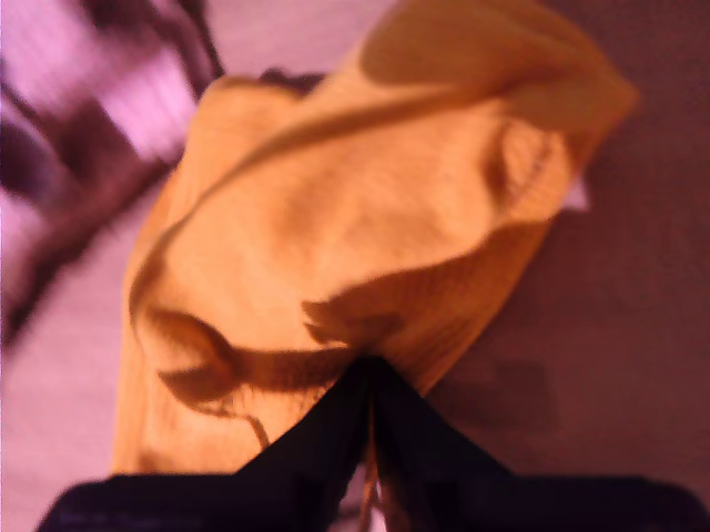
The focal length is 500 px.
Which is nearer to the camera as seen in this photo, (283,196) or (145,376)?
(283,196)

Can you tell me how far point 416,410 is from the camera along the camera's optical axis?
0.328 ft

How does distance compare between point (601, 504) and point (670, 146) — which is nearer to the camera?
point (601, 504)

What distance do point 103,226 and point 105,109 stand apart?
33 mm

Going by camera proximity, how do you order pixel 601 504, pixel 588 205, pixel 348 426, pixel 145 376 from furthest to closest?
1. pixel 145 376
2. pixel 588 205
3. pixel 348 426
4. pixel 601 504

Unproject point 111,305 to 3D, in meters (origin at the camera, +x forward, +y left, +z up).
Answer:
(0.149, 0.074, -0.011)

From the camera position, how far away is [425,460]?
82mm

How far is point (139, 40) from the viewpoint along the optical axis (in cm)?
12.9

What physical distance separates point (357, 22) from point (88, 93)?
0.074 m

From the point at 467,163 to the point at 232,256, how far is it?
62 mm

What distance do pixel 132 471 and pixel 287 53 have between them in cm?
12.6

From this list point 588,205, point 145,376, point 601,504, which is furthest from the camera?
point 145,376

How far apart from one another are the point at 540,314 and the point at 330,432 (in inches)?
2.39

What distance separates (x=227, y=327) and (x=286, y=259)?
0.087 feet

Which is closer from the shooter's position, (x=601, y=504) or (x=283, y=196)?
(x=601, y=504)

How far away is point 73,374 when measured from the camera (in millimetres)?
156

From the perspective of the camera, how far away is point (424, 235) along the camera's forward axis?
116mm

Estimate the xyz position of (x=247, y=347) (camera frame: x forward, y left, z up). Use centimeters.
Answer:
(13.2, 3.0, -2.1)

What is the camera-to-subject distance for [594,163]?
0.115 meters

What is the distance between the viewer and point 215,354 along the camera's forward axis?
0.133 metres

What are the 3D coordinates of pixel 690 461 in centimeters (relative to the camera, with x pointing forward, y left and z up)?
(11.8, -7.7, -4.5)

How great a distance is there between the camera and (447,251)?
0.378 ft

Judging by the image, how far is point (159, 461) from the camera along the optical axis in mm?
146
